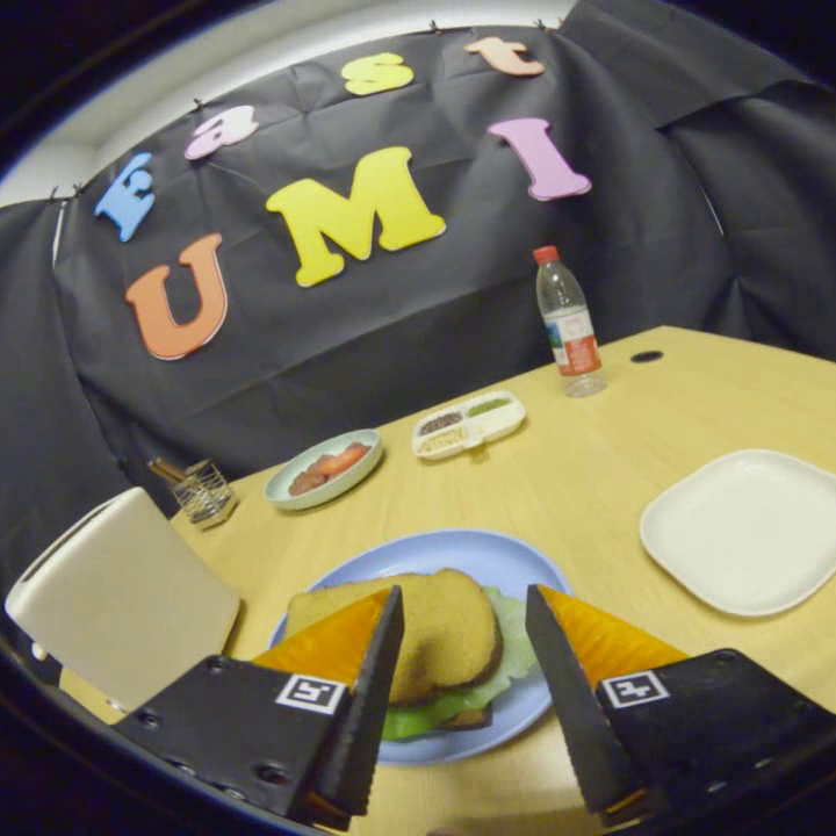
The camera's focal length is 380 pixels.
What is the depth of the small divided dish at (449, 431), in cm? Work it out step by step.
Actual size ≈ 16.7 cm
Edge pixels: (411, 445), (522, 404)
Apparent size = √((522 − 411)² + (445 − 404)²) = 118 px
Distance = focal length × actual size / apparent size = 380 × 16.7 / 118 = 53.8 cm
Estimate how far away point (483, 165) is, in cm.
67.6
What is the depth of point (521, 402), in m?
0.583
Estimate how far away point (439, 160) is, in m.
0.662
